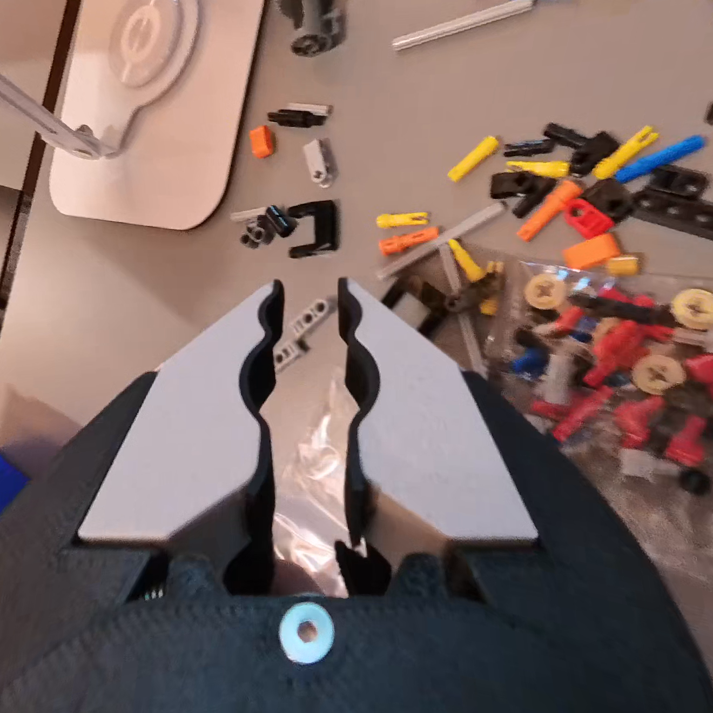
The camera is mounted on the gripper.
Which of the point at (581, 120) and the point at (226, 686) is at the front, depth-wise?

the point at (226, 686)

Estimate depth: the point at (626, 276). (Unit: millimetres) Spell it out.

one hundred fifty-eight millimetres

Can you tell me whether the point at (531, 530) or the point at (165, 275) is closer to the camera?

the point at (531, 530)

What distance is the point at (533, 290) from the camera at (millimetres)? Spell it out.

one hundred sixty-two millimetres

